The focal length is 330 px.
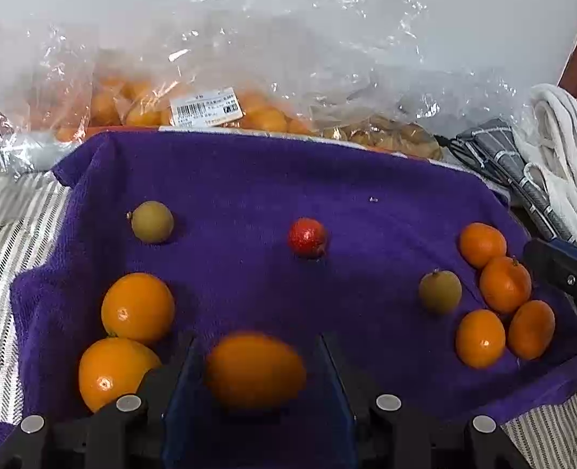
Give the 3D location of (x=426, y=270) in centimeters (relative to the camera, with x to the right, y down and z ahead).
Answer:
(9.6, 2.4, 21.5)

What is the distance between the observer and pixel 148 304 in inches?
4.75

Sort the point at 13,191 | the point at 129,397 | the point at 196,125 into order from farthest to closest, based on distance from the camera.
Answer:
the point at 196,125 > the point at 13,191 > the point at 129,397

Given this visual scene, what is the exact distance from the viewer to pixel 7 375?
0.329ft

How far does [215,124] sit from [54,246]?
6.82 inches

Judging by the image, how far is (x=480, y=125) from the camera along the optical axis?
0.35 m

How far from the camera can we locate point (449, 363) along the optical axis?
163 millimetres

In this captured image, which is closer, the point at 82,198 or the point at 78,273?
the point at 78,273

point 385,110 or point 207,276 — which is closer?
point 207,276

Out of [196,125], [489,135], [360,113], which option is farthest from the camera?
[489,135]

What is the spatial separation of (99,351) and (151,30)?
0.976 ft

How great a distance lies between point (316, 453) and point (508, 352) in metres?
0.15

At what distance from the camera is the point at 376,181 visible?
259mm

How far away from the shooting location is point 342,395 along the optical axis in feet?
0.26

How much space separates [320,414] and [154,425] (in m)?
0.09

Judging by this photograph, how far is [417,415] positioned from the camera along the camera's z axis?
0.07 metres

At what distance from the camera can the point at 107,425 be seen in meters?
0.06

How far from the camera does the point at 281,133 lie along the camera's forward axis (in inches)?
10.06

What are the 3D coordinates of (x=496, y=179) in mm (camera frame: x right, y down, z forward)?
(243, -67, 328)

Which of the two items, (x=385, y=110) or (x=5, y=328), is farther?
(x=385, y=110)

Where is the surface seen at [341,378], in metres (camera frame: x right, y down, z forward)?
(0.015, 0.040, 0.086)

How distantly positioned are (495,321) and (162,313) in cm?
17.2

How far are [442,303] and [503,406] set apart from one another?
0.07 meters
